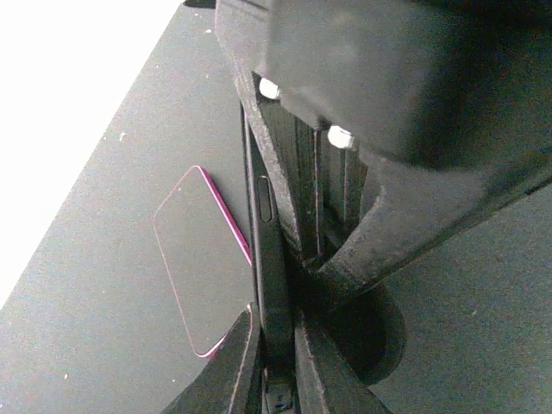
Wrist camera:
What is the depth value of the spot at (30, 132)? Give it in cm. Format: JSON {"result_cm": 45.7}
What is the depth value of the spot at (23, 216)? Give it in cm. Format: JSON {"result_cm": 49.9}
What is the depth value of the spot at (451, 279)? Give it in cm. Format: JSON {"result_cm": 14.9}
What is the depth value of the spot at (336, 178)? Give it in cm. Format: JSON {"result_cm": 9.7}
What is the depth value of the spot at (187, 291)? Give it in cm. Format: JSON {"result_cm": 24.9}
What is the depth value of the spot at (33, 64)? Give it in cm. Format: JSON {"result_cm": 42.6}
